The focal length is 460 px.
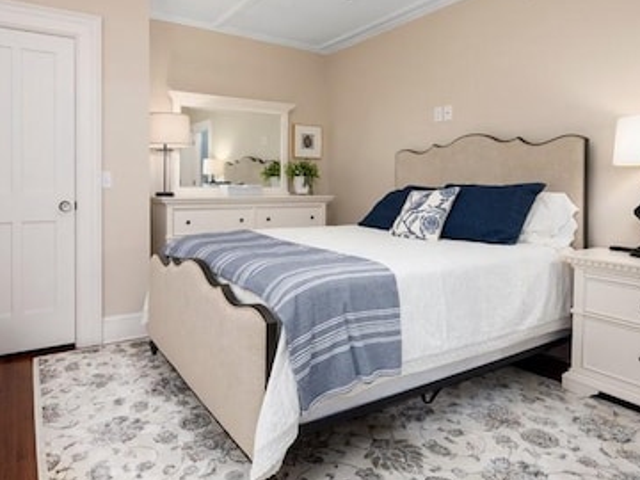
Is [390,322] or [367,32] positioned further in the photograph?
[367,32]

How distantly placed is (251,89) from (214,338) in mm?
2998

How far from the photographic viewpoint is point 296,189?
4535mm

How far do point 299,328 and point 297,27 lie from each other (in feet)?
10.9

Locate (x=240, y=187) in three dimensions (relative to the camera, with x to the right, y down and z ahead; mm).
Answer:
(-739, -499, 4140)

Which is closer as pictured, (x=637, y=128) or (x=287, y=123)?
(x=637, y=128)

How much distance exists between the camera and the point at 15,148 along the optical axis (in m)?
2.64

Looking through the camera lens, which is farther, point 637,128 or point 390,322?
point 637,128

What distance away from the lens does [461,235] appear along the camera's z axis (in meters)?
2.89

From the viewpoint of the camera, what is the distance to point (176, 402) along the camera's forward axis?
233 cm

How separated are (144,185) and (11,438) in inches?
66.2

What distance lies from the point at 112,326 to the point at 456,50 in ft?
10.5

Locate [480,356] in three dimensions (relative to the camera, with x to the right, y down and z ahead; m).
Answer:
(0.74, 0.53, 2.32)

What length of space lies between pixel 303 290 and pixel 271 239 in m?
1.01

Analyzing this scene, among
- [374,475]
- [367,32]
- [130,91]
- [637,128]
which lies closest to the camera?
[374,475]

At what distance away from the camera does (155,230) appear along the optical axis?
143 inches

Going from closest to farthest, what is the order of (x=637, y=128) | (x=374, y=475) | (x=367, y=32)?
1. (x=374, y=475)
2. (x=637, y=128)
3. (x=367, y=32)

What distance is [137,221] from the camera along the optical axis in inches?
123

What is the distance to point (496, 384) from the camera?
107 inches

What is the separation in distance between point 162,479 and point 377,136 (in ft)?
10.8

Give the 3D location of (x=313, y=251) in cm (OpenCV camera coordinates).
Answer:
(-4, 4, 227)

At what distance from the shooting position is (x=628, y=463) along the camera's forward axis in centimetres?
202

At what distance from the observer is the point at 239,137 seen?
166 inches
